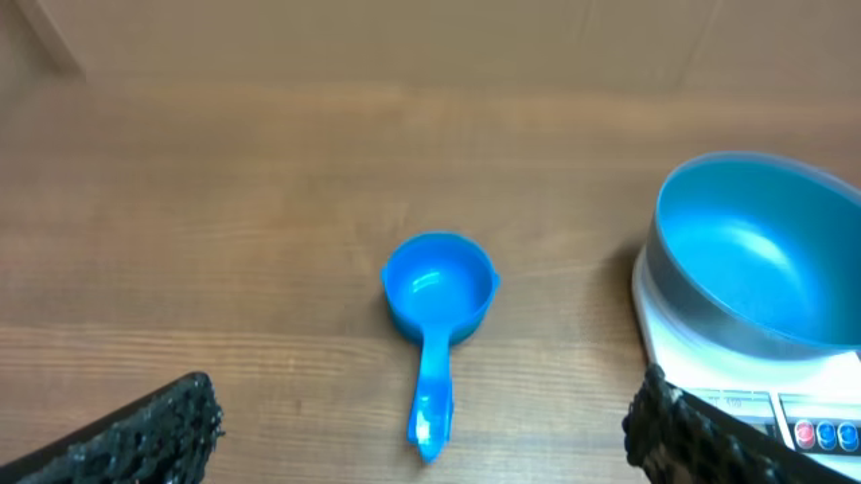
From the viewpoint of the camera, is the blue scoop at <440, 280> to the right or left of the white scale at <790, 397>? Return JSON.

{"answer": "left"}

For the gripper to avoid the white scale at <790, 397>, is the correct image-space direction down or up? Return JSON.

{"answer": "up"}

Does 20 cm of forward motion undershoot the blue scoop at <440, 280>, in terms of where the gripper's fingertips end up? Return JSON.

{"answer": true}

